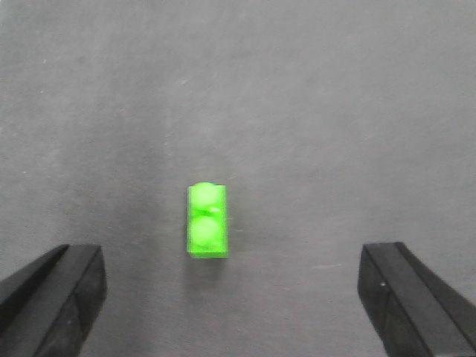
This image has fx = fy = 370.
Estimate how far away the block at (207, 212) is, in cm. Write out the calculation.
Real span ≈ 7.0 cm
Edges: (207, 181), (207, 257)
Span in pixels = 257 − 181 = 76 px
Depth = focal length × real span ÷ span in pixels = 370 × 7.0 ÷ 76 = 34.1 cm
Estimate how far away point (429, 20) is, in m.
0.47
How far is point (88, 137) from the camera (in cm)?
41.4
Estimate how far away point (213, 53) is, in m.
0.46
